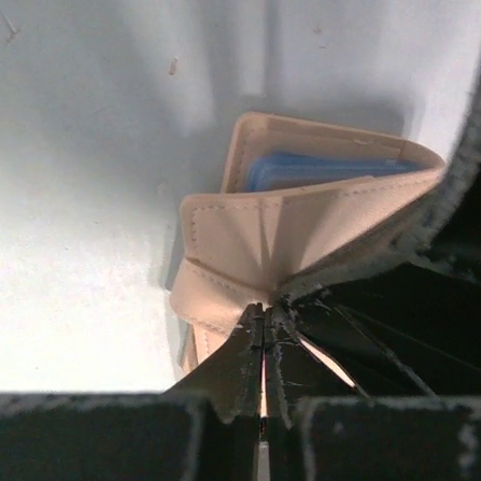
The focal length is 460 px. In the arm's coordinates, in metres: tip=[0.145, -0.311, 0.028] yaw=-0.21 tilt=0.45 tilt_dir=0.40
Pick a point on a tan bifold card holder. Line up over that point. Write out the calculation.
Tan bifold card holder: pixel (258, 236)
Spot straight below the gripper: (244, 281)
Offset right in the picture ≈ 0.001 m
Offset up in the picture ≈ 0.028 m
Picture right, in the arm's axes = (cos(yaw), sin(yaw)) = (cos(-0.21), sin(-0.21)) = (0.978, -0.208)
Picture up, in the arm's axes = (-sin(yaw), cos(yaw)) = (0.208, 0.978)
Move = offset right * picture right + offset up * picture up = 0.001 * (0.978, -0.208) + 0.028 * (0.208, 0.978) = (0.007, 0.027) m
New position = tip + move = (0.145, -0.311) + (0.007, 0.027) = (0.152, -0.284) m
Length of the move = sqrt(0.007^2 + 0.027^2) = 0.028 m
Lined up before the move (within 0.02 m)? 0.028 >= 0.02, so no
